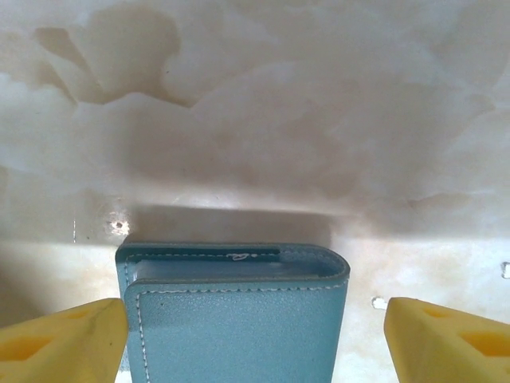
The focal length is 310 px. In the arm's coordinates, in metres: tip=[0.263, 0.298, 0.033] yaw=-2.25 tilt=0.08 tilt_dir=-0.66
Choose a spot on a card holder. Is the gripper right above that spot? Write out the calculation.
Card holder: at (220, 313)
Spot straight below the gripper: (257, 304)
Offset right in the picture ≈ -0.012 m
Offset up in the picture ≈ -0.002 m
Picture right, in the arm's axes = (cos(yaw), sin(yaw)) = (cos(-2.25), sin(-2.25)) = (-0.628, -0.778)
Picture up, in the arm's axes = (-sin(yaw), cos(yaw)) = (0.778, -0.628)
Move = offset right × picture right + offset up × picture up = -0.012 × (-0.628, -0.778) + (-0.002) × (0.778, -0.628) = (0.006, 0.011) m
New position = tip + move = (0.263, 0.298) + (0.006, 0.011) = (0.269, 0.309) m
Distance to move = √(0.006² + 0.011²) = 0.013 m
Lined up (within 0.02 m)? 0.013 < 0.02, so yes
